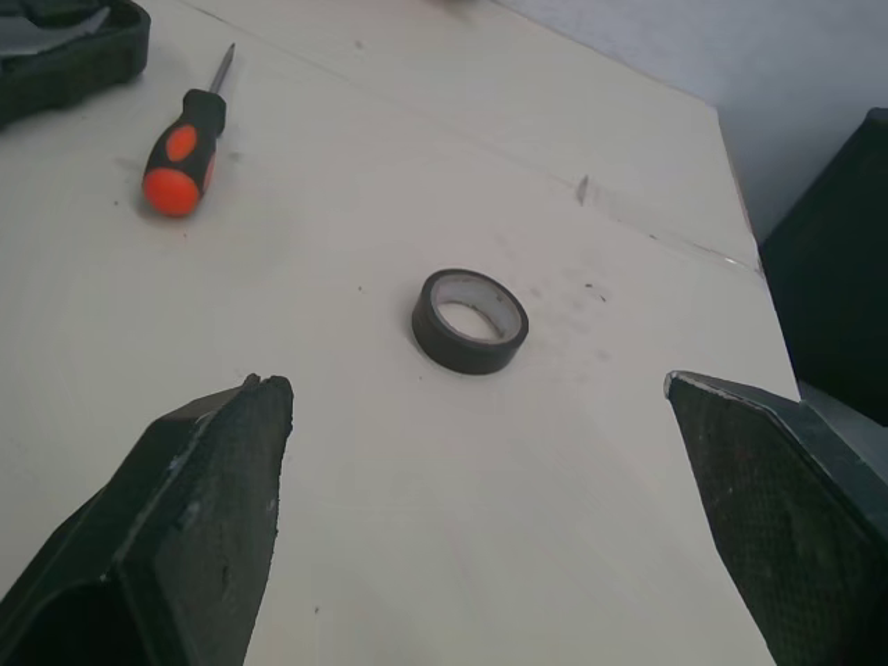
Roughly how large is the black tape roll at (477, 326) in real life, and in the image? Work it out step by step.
Actual size ~ 4.6 cm
Endpoints: (420, 298), (518, 347)
Size in the image = sqrt((518 - 420)**2 + (347 - 298)**2) = 110 px
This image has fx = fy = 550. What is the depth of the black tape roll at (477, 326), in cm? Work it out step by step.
Distance = focal length * actual size / size in the image = 550 * 4.6 / 110 = 23.0 cm
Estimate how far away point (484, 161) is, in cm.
36.2
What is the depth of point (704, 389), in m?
0.089
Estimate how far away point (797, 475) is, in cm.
6.5
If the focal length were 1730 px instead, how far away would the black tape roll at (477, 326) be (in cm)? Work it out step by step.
Distance = focal length * actual size / size in the image = 1730 * 4.6 / 110 = 72.3 cm
